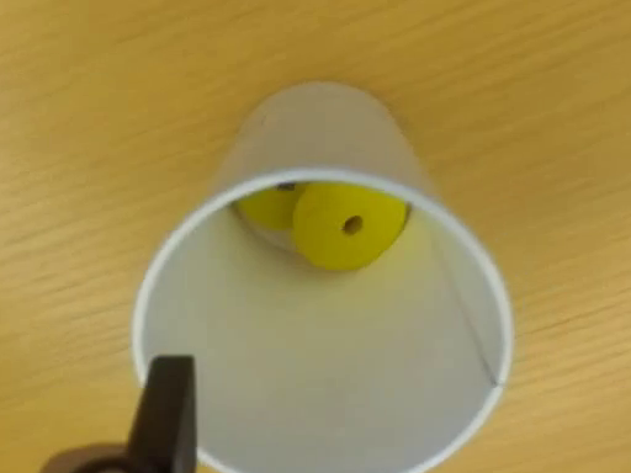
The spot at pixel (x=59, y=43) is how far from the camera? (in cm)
Roughly 28.4 cm from the viewpoint.

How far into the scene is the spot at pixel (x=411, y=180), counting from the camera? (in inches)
Roughly 7.5 in from the viewpoint.

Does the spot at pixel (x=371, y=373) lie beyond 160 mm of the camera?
yep

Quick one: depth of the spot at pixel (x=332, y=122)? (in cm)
Estimated at 23.3 cm.

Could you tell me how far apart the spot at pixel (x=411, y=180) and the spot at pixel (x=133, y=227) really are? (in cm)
Approximately 14.9 cm.

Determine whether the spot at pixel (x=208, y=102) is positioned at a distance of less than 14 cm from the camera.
nope

